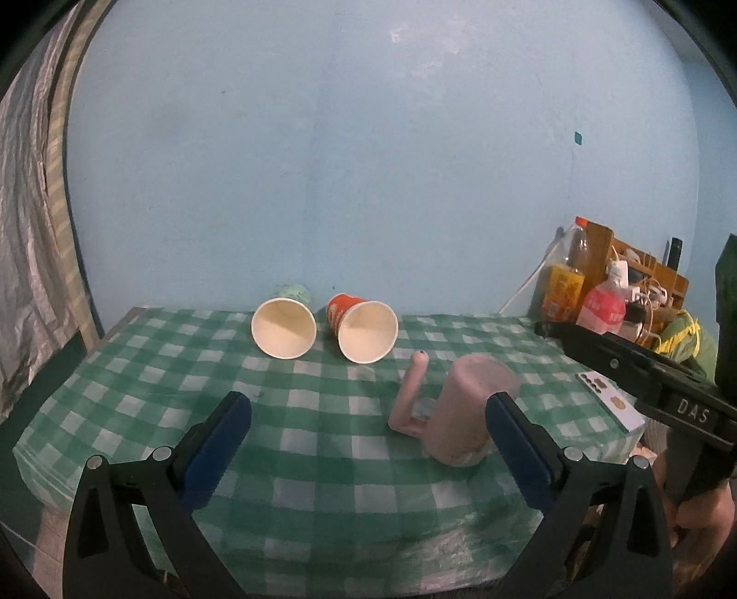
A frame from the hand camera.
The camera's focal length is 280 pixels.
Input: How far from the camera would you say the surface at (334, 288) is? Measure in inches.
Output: It's about 20.1 in away.
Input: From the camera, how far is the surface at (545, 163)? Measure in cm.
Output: 46.8 cm from the camera.
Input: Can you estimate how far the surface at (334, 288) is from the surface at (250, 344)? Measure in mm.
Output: About 186 mm apart.
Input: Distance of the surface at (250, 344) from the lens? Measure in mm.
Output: 392 mm.
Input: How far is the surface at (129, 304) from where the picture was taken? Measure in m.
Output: It's about 0.431 m away.
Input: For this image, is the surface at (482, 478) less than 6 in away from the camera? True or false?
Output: false
